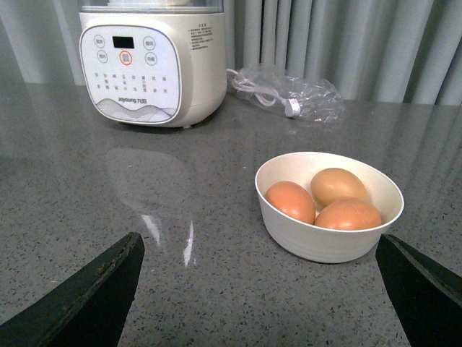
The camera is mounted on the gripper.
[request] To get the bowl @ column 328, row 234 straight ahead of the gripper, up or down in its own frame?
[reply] down
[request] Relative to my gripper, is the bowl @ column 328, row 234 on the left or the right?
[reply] right
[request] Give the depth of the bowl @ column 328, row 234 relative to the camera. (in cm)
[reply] 19.5
